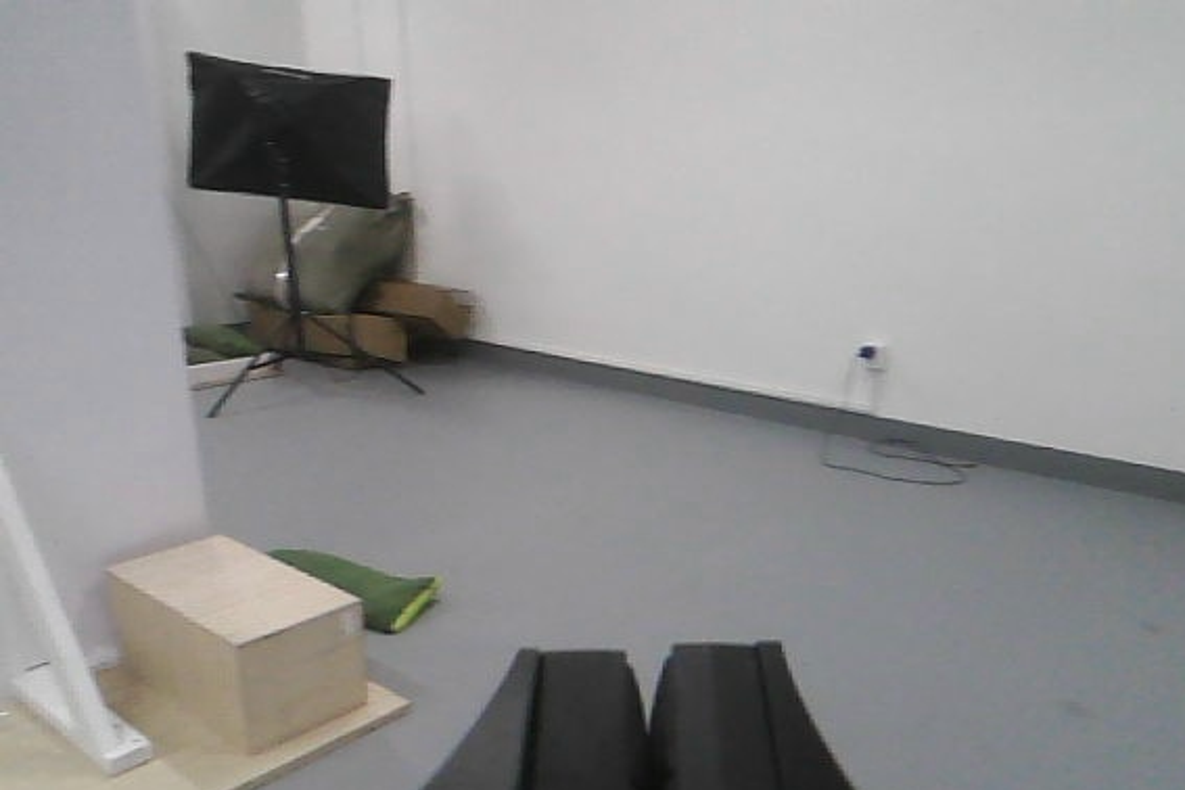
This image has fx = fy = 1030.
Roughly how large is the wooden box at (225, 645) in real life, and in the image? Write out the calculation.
Real size ≈ 43.1 cm
Endpoints: (136, 672), (361, 606)
Size in pixels = √((361 − 136)² + (672 − 606)²) = 234 px
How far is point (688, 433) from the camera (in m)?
3.716
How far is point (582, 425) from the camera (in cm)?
378.3
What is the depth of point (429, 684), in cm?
198.6
